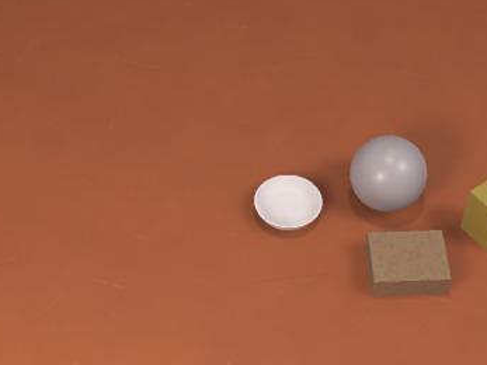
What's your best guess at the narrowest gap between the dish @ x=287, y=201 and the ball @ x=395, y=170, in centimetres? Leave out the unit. 2.8
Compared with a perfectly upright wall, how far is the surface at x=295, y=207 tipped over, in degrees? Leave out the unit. 90
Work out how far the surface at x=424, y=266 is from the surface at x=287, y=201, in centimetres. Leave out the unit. 14.2
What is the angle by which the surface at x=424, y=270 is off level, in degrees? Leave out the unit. 0
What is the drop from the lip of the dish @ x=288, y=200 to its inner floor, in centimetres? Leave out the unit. 1.3
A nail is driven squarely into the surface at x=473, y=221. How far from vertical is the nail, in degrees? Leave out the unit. 90
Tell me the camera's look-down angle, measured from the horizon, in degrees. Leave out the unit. 50
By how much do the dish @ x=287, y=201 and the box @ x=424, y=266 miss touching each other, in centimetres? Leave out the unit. 4.7
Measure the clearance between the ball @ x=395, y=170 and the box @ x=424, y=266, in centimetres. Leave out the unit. 2.3
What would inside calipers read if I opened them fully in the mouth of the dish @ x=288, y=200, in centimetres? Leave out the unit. 5.7
